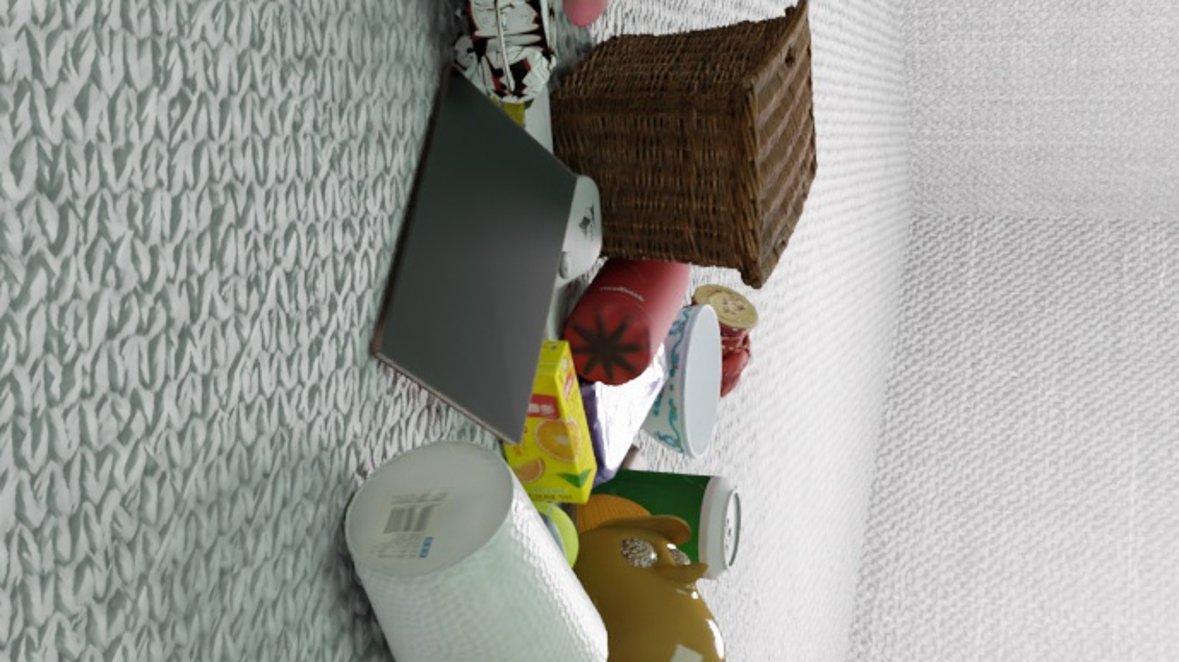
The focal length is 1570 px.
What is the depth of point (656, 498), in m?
1.29
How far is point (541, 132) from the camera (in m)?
1.14
